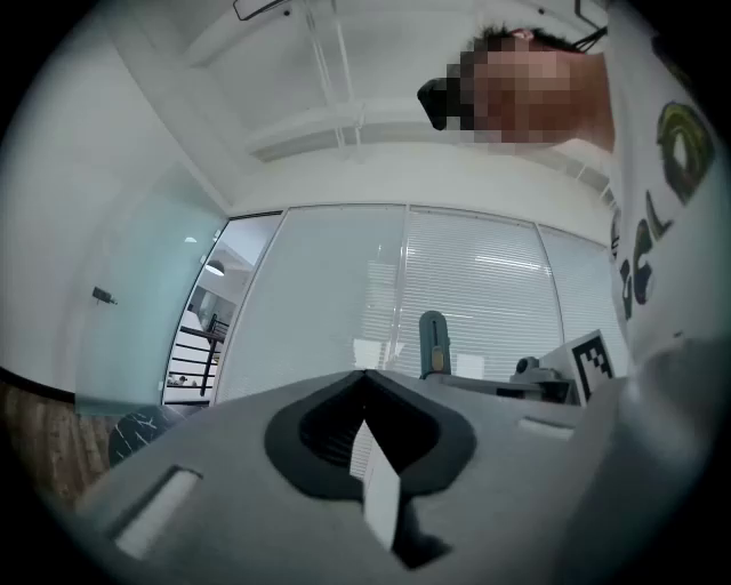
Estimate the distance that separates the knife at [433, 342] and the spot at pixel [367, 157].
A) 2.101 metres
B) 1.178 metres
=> A) 2.101 metres
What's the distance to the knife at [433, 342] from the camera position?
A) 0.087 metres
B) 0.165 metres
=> B) 0.165 metres
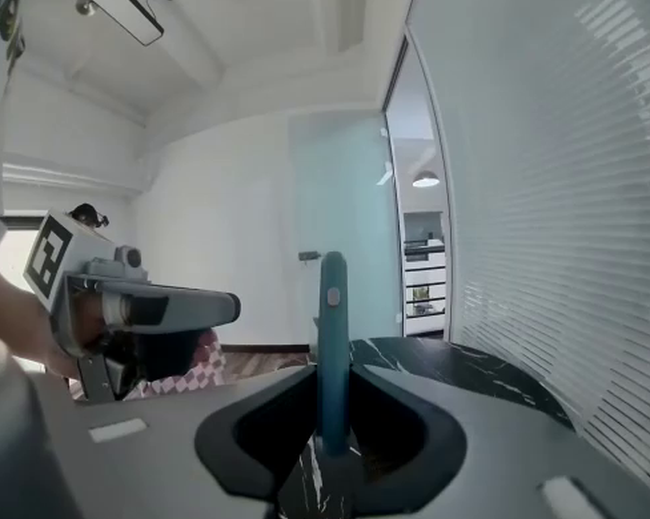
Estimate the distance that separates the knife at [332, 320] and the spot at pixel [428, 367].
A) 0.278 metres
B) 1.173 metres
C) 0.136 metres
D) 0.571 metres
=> D) 0.571 metres
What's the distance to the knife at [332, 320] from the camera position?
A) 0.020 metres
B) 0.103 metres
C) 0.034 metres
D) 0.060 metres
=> B) 0.103 metres
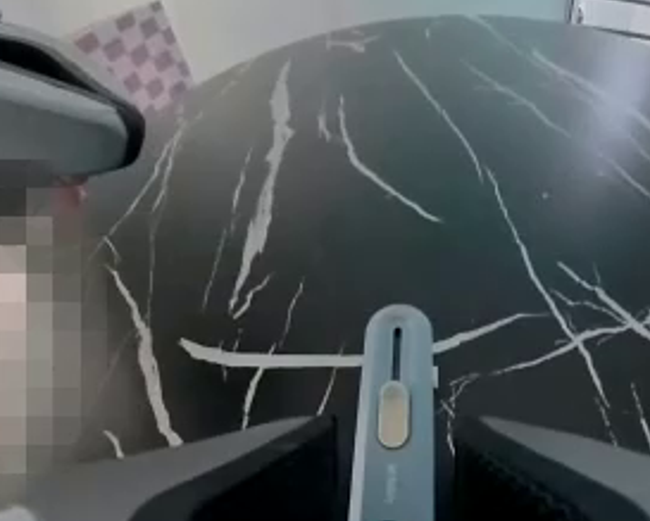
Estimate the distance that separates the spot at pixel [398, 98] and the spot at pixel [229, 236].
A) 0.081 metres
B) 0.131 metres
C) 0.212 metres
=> C) 0.212 metres
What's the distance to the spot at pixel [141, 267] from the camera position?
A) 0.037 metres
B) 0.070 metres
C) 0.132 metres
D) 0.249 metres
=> D) 0.249 metres
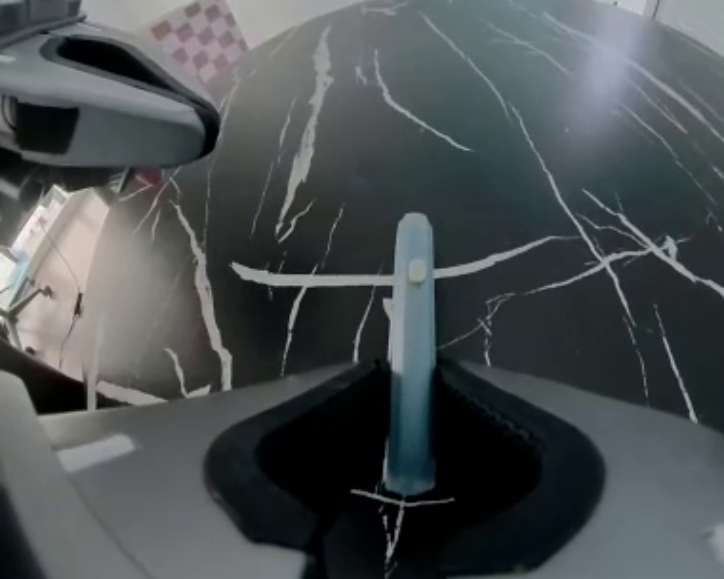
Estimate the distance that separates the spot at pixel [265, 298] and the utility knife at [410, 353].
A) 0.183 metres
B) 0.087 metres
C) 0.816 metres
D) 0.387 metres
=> B) 0.087 metres
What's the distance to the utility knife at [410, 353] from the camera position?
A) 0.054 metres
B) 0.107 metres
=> B) 0.107 metres
